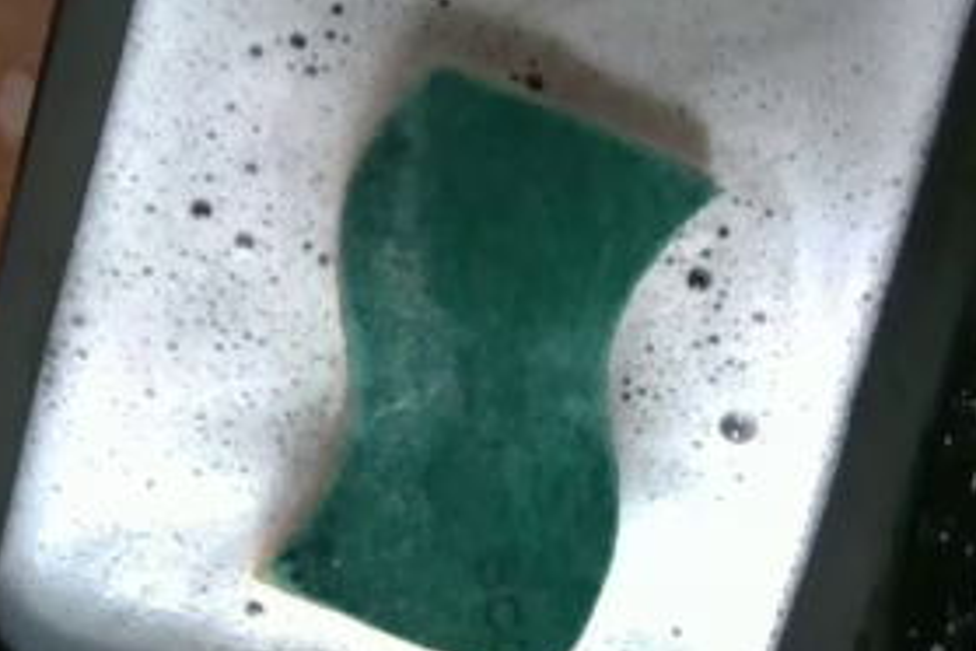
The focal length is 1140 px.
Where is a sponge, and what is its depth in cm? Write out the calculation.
Location: (494, 379)
Edges: (407, 639), (552, 108)
Apparent size = sqrt((552 - 407)**2 + (639 - 108)**2) = 550 px
Physical size ~ 11.6 cm
Depth = focal length * physical size / apparent size = 1140 * 11.6 / 550 = 24.0 cm
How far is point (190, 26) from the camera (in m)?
0.24
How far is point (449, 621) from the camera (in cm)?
24.4
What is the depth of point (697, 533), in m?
0.26
